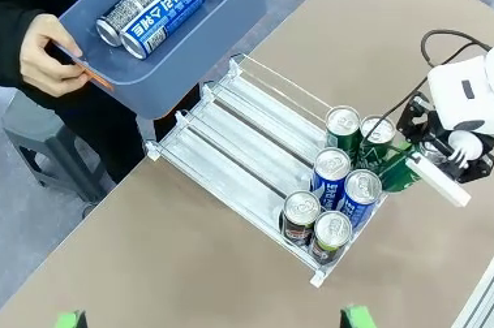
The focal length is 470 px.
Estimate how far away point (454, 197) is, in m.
0.44
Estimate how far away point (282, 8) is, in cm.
215.3
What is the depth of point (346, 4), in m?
0.95
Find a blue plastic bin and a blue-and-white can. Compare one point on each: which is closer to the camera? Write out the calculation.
Blue plastic bin: pixel (151, 85), depth ≈ 57.7 cm
Blue-and-white can: pixel (331, 169), depth ≈ 64.1 cm
Compare the depths: 57.7 < 64.1
Answer: blue plastic bin
